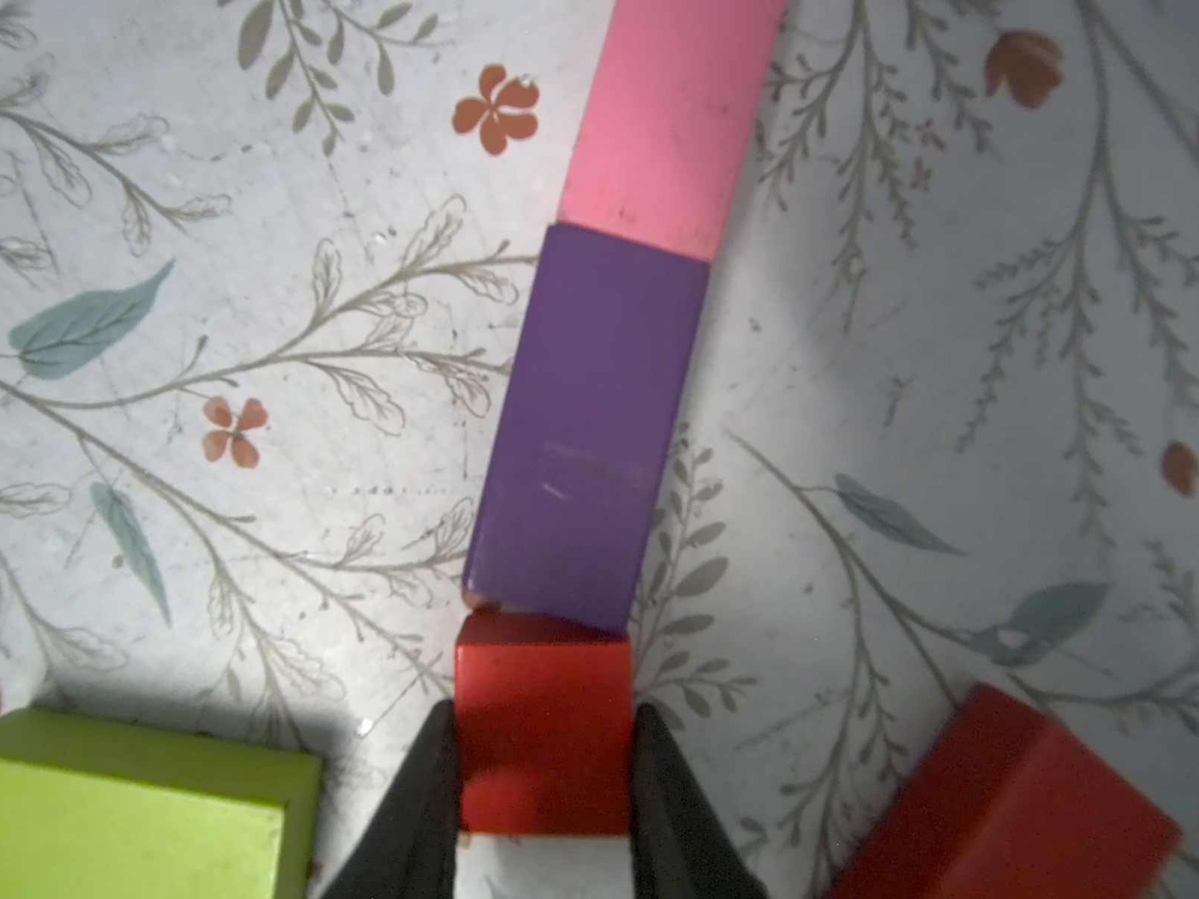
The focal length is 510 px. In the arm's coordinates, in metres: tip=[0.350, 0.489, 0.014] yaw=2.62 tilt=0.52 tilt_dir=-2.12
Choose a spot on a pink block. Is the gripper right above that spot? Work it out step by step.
Pink block: pixel (672, 117)
Going straight down, the gripper lands at: (554, 728)
Gap right in the image ≈ 0.018 m
Gap up in the image ≈ 0.101 m
Image right, in the arm's axes = (cos(yaw), sin(yaw)) = (cos(2.62), sin(2.62)) = (-0.867, 0.498)
Image up, in the arm's axes = (-sin(yaw), cos(yaw)) = (-0.498, -0.867)
Move = gap right × image right + gap up × image up = 0.018 × (-0.867, 0.498) + 0.101 × (-0.498, -0.867) = (-0.066, -0.079) m
Goal = tip + move = (0.350, 0.489) + (-0.066, -0.079) = (0.284, 0.410) m
Length of the move = √((-0.066)² + (-0.079)²) = 0.103 m
Lined up (within 0.02 m)? 0.103 ≥ 0.02, so no
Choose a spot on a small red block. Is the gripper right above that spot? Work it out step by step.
Small red block: pixel (542, 699)
Going straight down, the gripper lands at: (554, 728)
Gap right in the image ≈ -0.002 m
Gap up in the image ≈ 0.010 m
Image right, in the arm's axes = (cos(yaw), sin(yaw)) = (cos(2.62), sin(2.62)) = (-0.867, 0.498)
Image up, in the arm's axes = (-sin(yaw), cos(yaw)) = (-0.498, -0.867)
Move = gap right × image right + gap up × image up = -0.002 × (-0.867, 0.498) + 0.010 × (-0.498, -0.867) = (-0.003, -0.010) m
Goal = tip + move = (0.350, 0.489) + (-0.003, -0.010) = (0.347, 0.479) m
Length of the move = √((-0.003)² + (-0.010)²) = 0.010 m
Lined up (within 0.02 m)? 0.010 < 0.02, so yes
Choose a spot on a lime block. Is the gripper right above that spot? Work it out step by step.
Lime block: pixel (103, 818)
Going straight down, the gripper lands at: (554, 728)
Gap right in the image ≈ -0.073 m
Gap up in the image ≈ -0.009 m
Image right, in the arm's axes = (cos(yaw), sin(yaw)) = (cos(2.62), sin(2.62)) = (-0.867, 0.498)
Image up, in the arm's axes = (-sin(yaw), cos(yaw)) = (-0.498, -0.867)
Move = gap right × image right + gap up × image up = -0.073 × (-0.867, 0.498) + (-0.009) × (-0.498, -0.867) = (0.068, -0.029) m
Goal = tip + move = (0.350, 0.489) + (0.068, -0.029) = (0.418, 0.460) m
Length of the move = √(0.068² + (-0.029)²) = 0.074 m
Lined up (within 0.02 m)? 0.074 ≥ 0.02, so no
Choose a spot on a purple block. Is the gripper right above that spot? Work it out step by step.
Purple block: pixel (578, 428)
Going straight down, the gripper lands at: (554, 728)
Gap right in the image ≈ 0.004 m
Gap up in the image ≈ 0.052 m
Image right, in the arm's axes = (cos(yaw), sin(yaw)) = (cos(2.62), sin(2.62)) = (-0.867, 0.498)
Image up, in the arm's axes = (-sin(yaw), cos(yaw)) = (-0.498, -0.867)
Move = gap right × image right + gap up × image up = 0.004 × (-0.867, 0.498) + 0.052 × (-0.498, -0.867) = (-0.029, -0.043) m
Goal = tip + move = (0.350, 0.489) + (-0.029, -0.043) = (0.321, 0.446) m
Length of the move = √((-0.029)² + (-0.043)²) = 0.052 m
Lined up (within 0.02 m)? 0.052 ≥ 0.02, so no
